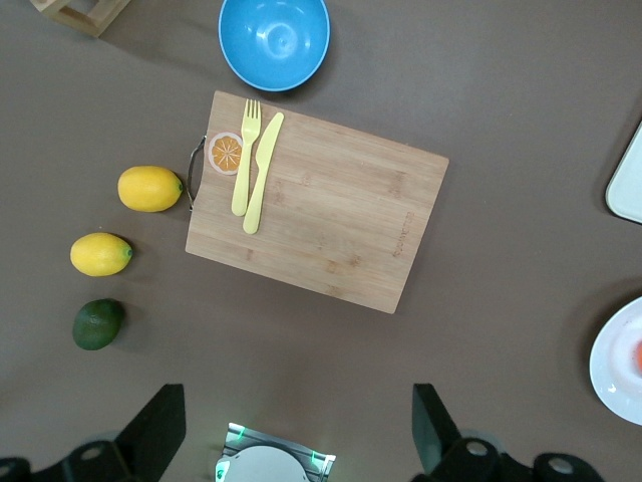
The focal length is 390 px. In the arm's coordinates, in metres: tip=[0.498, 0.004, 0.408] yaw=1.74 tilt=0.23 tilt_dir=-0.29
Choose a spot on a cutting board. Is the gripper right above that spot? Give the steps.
Cutting board: pixel (351, 195)
Spot straight below the gripper: (345, 206)
Error right in the image: about 0.008 m
Error up in the image: about 0.015 m
Image right, in the arm's axes = (cos(yaw), sin(yaw)) = (cos(1.74), sin(1.74)) = (-0.168, 0.986)
Image up, in the arm's axes = (-sin(yaw), cos(yaw)) = (-0.986, -0.168)
Move = error right * image right + error up * image up = 0.008 * (-0.168, 0.986) + 0.015 * (-0.986, -0.168) = (-0.016, 0.005) m
New position = tip + move = (0.498, 0.004) + (-0.016, 0.005) = (0.482, 0.009) m
Distance to move = sqrt((-0.016)^2 + 0.005^2) = 0.017 m
Lined up (within 0.02 m)? 0.017 < 0.02, so yes
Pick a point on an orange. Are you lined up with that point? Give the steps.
Orange: pixel (226, 145)
Spot straight below the gripper: (345, 206)
Error right in the image: about -0.164 m
Error up in the image: about 0.087 m
Image right, in the arm's axes = (cos(yaw), sin(yaw)) = (cos(1.74), sin(1.74)) = (-0.168, 0.986)
Image up, in the arm's axes = (-sin(yaw), cos(yaw)) = (-0.986, -0.168)
Move = error right * image right + error up * image up = -0.164 * (-0.168, 0.986) + 0.087 * (-0.986, -0.168) = (-0.058, -0.176) m
New position = tip + move = (0.498, 0.004) + (-0.058, -0.176) = (0.440, -0.172) m
Distance to move = sqrt((-0.058)^2 + (-0.176)^2) = 0.185 m
Lined up (within 0.02 m)? 0.185 >= 0.02, so no
